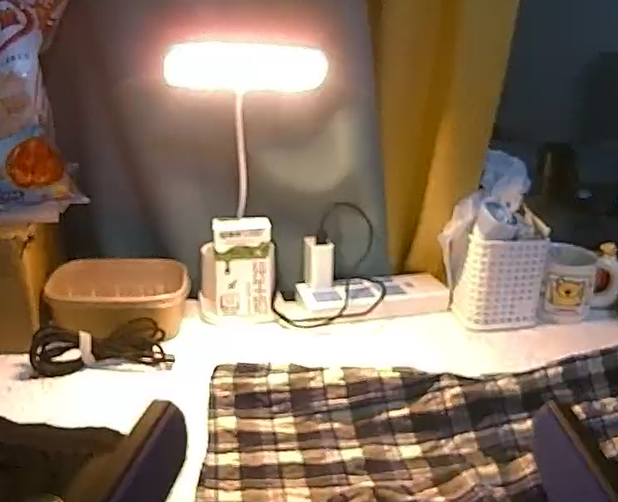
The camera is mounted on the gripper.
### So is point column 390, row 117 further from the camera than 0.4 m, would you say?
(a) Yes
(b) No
(a)

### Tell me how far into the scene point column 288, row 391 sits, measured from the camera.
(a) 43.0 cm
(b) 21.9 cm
(a)

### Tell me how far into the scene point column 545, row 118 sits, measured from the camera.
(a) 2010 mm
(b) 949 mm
(b)

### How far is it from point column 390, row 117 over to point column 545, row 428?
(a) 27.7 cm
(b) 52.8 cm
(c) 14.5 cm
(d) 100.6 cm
(b)

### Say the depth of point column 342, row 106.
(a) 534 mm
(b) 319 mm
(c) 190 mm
(a)

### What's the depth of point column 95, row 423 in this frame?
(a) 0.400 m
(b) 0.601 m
(a)

